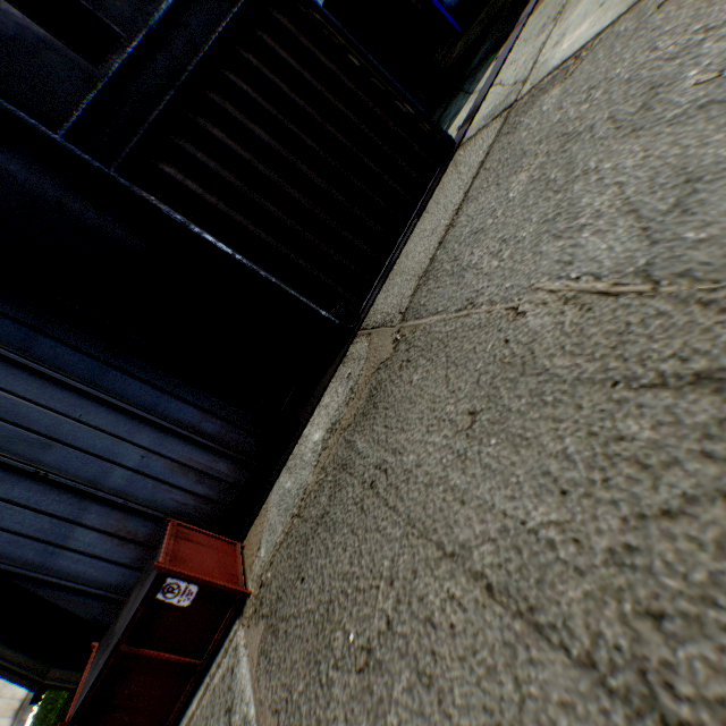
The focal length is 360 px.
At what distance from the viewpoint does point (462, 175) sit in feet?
20.9

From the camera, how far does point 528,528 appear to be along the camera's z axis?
6.91 feet

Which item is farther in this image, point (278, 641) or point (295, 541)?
point (295, 541)

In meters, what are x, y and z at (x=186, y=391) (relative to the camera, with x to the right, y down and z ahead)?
(-2.85, 0.47, 5.86)

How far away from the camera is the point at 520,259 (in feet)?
11.8

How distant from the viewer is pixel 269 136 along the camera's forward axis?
6195 millimetres

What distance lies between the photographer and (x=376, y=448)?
3.98 meters

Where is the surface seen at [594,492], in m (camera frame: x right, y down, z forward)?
(1.22, 0.68, 1.91)

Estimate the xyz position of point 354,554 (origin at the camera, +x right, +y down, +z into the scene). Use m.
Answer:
(-0.08, 1.75, 3.33)

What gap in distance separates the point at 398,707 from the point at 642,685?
1434mm

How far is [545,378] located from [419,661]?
6.57 ft

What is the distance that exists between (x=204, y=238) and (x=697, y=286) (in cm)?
602

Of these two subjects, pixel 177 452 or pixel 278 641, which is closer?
pixel 278 641

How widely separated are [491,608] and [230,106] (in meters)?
7.39

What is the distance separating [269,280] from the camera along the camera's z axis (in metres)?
6.21

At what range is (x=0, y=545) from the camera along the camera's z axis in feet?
16.4

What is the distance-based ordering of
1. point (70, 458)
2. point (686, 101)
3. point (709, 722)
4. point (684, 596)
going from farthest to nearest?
point (70, 458), point (686, 101), point (684, 596), point (709, 722)

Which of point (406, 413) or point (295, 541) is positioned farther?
point (295, 541)

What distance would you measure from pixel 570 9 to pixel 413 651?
935cm

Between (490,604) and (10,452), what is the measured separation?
6315 millimetres

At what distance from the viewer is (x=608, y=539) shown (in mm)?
1751

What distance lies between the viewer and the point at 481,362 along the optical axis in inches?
128

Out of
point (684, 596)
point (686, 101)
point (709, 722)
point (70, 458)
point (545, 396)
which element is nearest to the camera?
point (709, 722)
